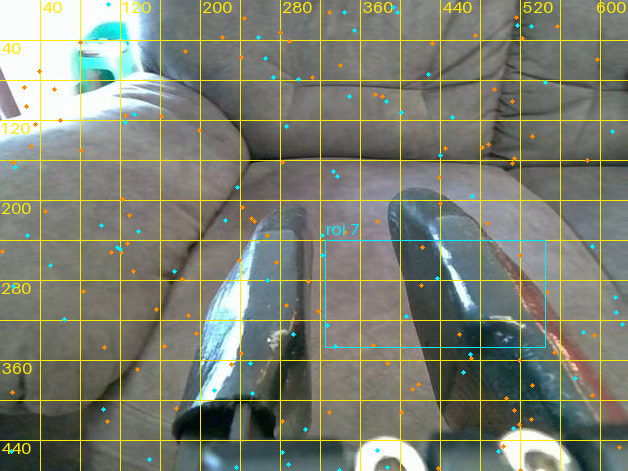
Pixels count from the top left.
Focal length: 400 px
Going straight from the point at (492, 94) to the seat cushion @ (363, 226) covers 413mm.
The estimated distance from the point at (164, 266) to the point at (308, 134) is 387mm.
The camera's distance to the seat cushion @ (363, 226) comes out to 484mm.
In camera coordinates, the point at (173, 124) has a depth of 564mm.
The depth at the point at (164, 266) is 396mm.
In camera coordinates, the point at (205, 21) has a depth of 653mm.
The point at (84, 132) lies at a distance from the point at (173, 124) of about 142mm.
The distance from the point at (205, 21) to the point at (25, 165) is 421mm.
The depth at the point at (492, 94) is 703mm.
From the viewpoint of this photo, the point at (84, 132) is 441mm away.
